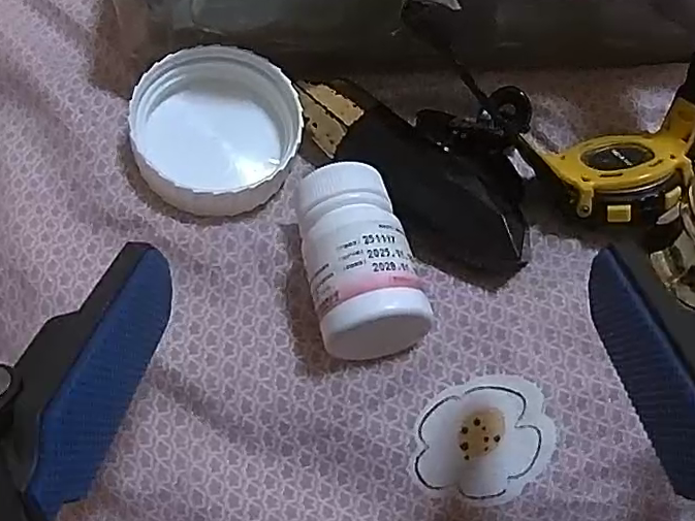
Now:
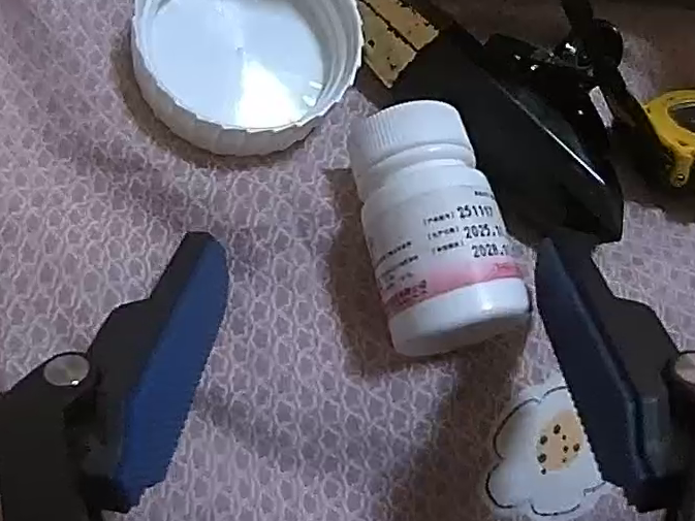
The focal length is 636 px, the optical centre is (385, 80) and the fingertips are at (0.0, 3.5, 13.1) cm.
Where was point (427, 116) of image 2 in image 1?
[347, 172]
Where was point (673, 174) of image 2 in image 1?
[578, 207]
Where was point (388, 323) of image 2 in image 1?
[320, 330]
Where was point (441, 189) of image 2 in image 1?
[352, 223]
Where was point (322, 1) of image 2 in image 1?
[274, 95]
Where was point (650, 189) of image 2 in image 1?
[566, 223]
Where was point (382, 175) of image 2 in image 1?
[313, 219]
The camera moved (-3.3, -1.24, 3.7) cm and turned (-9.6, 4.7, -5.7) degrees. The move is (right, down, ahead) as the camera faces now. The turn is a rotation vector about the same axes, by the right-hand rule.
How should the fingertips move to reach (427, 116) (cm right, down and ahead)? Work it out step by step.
Same point in image 1: (347, 172)
Lens distortion: small
With the camera's turn undone = (347, 172) rotated by (9.6, -4.7, 5.7) degrees = (291, 58)
Parallax in x = 291 - 427 = -136 px
Pixels from centre = 291 - 385 = -94 px
Depth = (focal length × move right - pixels from centre × move ahead) / parallax = (636 × (-3.3) - (-94) × 3.7) / (-136) = (-2098.8 - (-347.8)) / (-136) = -1751 / (-136) = 12.9 cm
Right of the camera = (x - centre x) × depth / focal length = (427 - 385) × 12.9 / 636 = 0.9 cm
Down from the camera = (y - centre y) × depth / focal length = (116 - 80) × 12.9 / 636 = 0.7 cm
Offset = (right, down, depth) - fingertips = (0.9, 0.7, 12.9) - (0.0, 3.5, 13.1) = (0.9, -2.8, -0.2) cm
Between the fingers? no
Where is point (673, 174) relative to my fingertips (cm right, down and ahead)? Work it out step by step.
Same point in image 1: (578, 207)
Lens distortion: too large to triangulate
Estimated depth ≈ 14.5 cm
Right of the camera ≈ 7.2 cm
Down from the camera ≈ 2.3 cm
Offset = (right, down, depth) - fingertips = (7.2, 2.3, 14.5) - (0.0, 3.5, 13.1) = (7.2, -1.2, 1.4) cm
Between the fingers? no
